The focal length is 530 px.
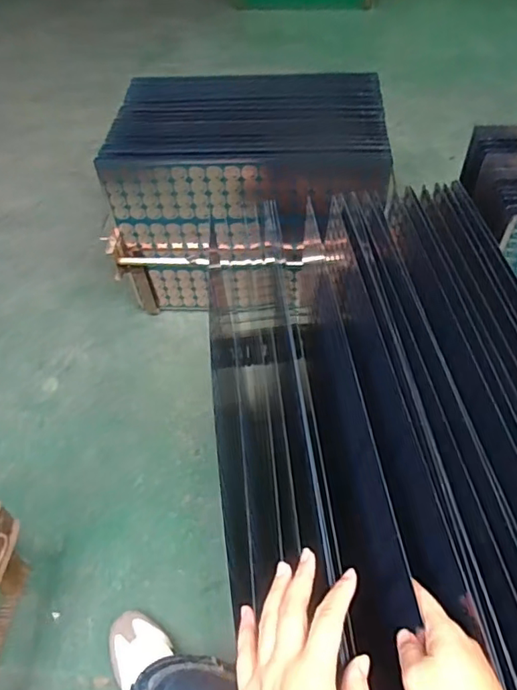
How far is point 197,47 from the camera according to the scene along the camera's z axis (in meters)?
2.261

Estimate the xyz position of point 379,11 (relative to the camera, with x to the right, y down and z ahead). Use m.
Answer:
(0.535, -1.476, 2.339)

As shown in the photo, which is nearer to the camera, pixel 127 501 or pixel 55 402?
pixel 127 501

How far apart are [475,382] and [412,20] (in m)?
2.272

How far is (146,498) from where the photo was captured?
1002 millimetres

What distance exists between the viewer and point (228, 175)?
986 millimetres

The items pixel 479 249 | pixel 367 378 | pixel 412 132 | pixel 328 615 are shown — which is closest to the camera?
pixel 328 615

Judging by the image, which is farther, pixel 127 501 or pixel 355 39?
pixel 355 39

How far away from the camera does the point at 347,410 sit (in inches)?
22.35

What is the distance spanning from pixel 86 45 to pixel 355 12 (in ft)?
3.807

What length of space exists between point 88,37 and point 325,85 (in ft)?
5.087

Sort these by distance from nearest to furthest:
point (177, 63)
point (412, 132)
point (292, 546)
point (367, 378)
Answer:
point (292, 546) → point (367, 378) → point (412, 132) → point (177, 63)

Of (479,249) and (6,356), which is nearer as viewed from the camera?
(479,249)

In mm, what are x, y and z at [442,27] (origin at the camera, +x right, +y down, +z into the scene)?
(755, -1302, 2172)

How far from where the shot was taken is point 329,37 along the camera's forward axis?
7.355 ft

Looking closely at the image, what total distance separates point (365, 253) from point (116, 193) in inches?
23.44

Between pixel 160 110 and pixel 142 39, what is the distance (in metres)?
1.427

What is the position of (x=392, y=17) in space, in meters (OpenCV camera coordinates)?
(0.582, -1.420, 2.292)

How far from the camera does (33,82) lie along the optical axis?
204.8cm

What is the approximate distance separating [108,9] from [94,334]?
1.775 m

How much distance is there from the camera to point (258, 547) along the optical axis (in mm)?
433

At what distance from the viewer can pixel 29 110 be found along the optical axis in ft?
6.186

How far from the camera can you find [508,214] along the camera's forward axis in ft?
2.699
